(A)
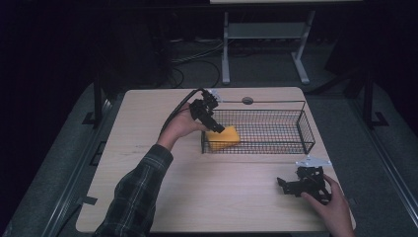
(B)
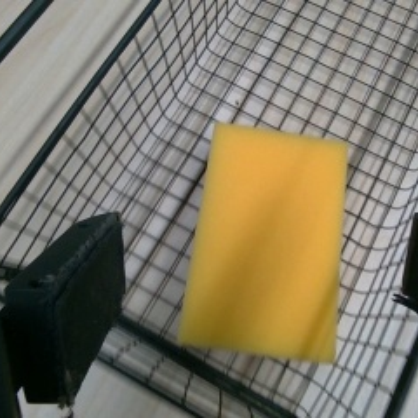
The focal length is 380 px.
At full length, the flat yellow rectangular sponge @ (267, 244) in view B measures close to 10 centimetres.
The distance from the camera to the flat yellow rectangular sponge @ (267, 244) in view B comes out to 17 centimetres.
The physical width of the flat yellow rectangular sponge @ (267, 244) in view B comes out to 7 centimetres.
